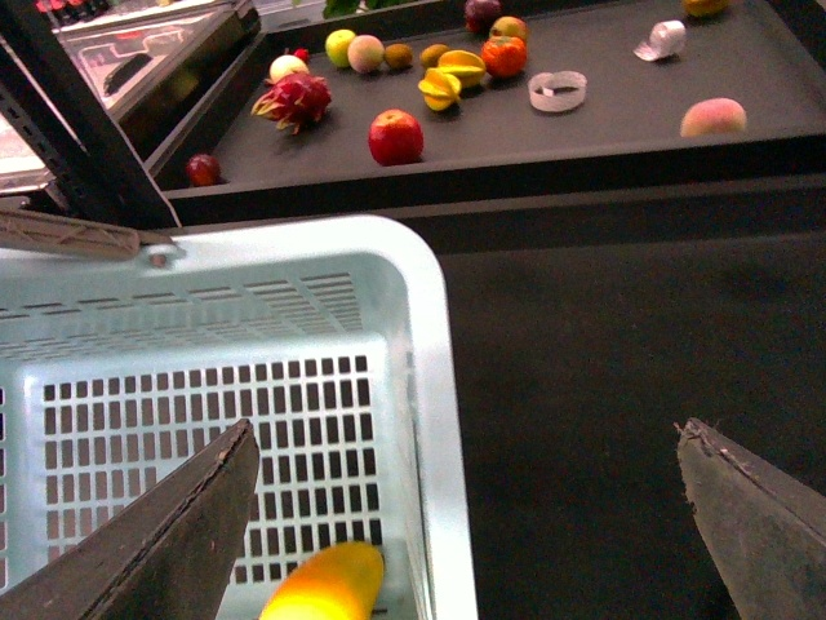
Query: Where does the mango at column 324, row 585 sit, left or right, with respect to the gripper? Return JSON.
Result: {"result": "left"}
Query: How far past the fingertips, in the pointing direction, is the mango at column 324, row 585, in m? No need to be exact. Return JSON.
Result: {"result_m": 0.12}
